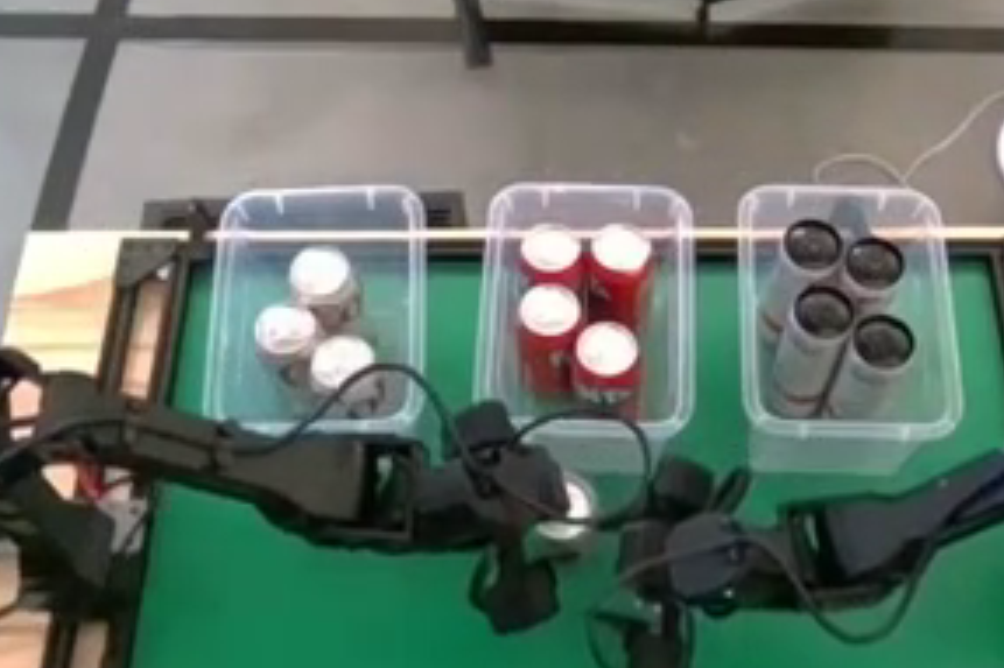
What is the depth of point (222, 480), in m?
0.72
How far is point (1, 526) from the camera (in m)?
0.82
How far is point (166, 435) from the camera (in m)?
0.71
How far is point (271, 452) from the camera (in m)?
0.75
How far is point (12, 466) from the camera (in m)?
0.68
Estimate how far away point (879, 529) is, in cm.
78.4
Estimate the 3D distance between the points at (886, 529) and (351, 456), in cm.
37.8
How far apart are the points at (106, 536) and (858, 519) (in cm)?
61.3
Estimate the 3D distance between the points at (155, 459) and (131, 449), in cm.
1.6
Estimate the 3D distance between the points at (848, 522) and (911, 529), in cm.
4.9
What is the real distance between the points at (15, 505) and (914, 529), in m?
0.63
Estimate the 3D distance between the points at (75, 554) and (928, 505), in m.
0.66
